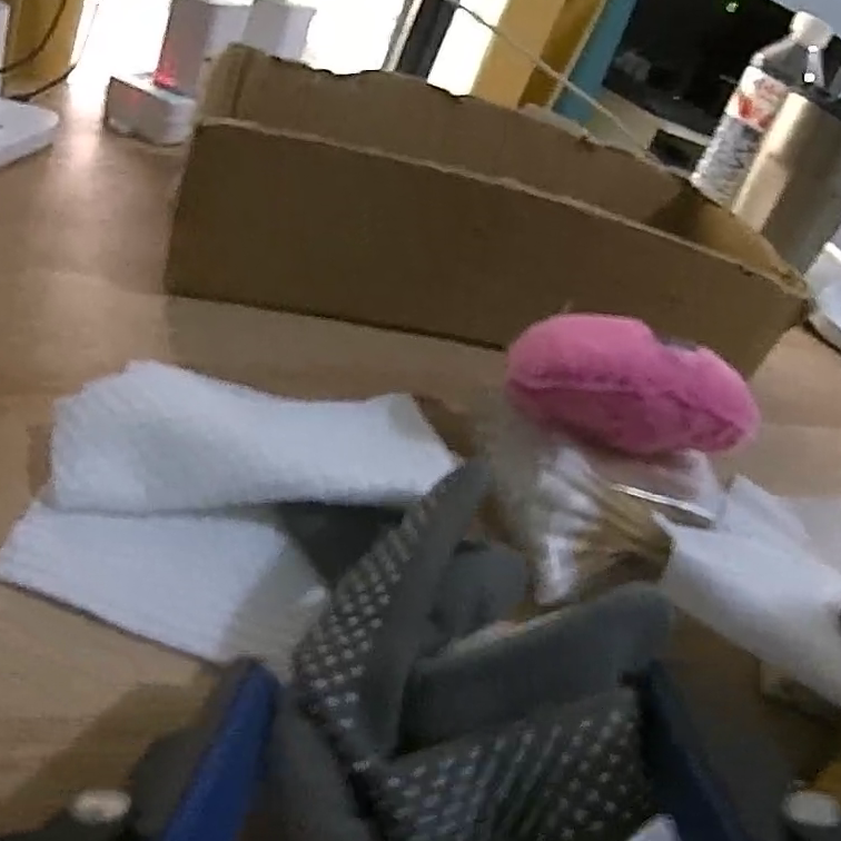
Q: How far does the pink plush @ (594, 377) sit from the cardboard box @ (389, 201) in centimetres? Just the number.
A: 9.2
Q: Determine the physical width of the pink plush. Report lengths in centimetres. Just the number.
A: 3.3
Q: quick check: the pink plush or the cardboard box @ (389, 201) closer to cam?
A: pink plush
